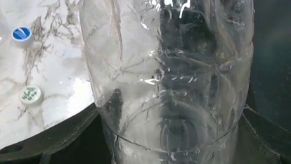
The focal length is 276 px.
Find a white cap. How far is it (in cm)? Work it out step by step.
Pixel: (30, 95)
Edges: (19, 96), (43, 96)
Span in the image = 43 - 19 = 24 px
Real span ≈ 3.3 cm
Distance = focal length * real span / span in the image = 276 * 3.3 / 24 = 37.9 cm
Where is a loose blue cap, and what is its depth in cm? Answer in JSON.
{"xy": [21, 34], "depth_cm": 42.7}
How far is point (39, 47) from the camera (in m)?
0.44
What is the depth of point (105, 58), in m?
0.08
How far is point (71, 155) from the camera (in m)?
0.08
